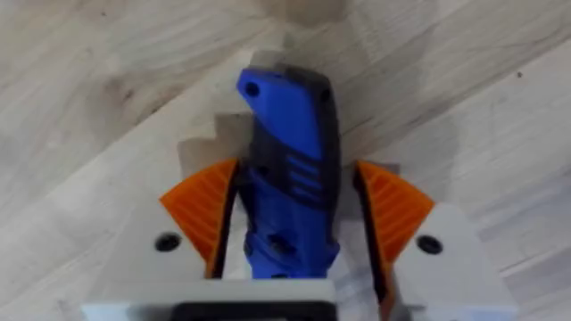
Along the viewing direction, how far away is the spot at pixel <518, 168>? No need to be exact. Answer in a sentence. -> In camera coordinates, the spot at pixel <518, 168> has a depth of 0.17 m.
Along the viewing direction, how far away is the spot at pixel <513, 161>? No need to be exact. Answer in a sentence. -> In camera coordinates, the spot at pixel <513, 161> has a depth of 0.17 m.
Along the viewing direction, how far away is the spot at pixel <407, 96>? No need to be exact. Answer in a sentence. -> In camera coordinates, the spot at pixel <407, 96> has a depth of 0.16 m.
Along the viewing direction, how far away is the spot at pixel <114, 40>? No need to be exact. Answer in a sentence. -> In camera coordinates, the spot at pixel <114, 40> has a depth of 0.15 m.
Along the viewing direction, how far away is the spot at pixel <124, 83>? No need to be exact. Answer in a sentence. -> In camera coordinates, the spot at pixel <124, 83> has a depth of 0.16 m.
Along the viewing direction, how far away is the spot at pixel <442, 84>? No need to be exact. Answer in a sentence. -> In camera coordinates, the spot at pixel <442, 84> has a depth of 0.15 m.
